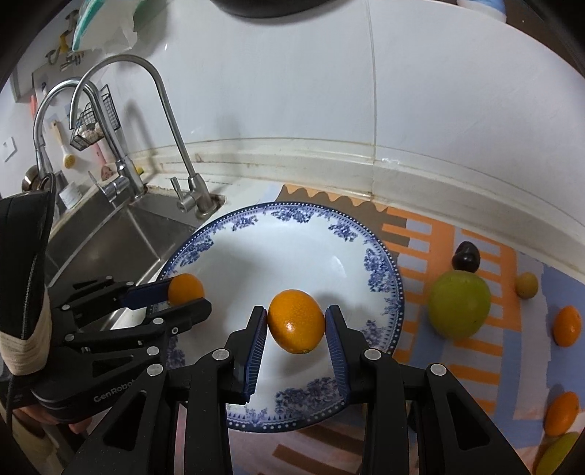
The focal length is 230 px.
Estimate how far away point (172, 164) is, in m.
0.414
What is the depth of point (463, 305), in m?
0.108
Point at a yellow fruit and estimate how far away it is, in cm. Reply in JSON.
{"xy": [295, 317], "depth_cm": 11.0}
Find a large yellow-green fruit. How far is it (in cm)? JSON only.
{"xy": [460, 299], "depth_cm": 11.0}
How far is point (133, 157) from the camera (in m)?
0.491
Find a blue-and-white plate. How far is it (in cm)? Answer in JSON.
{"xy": [259, 251], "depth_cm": 21.3}
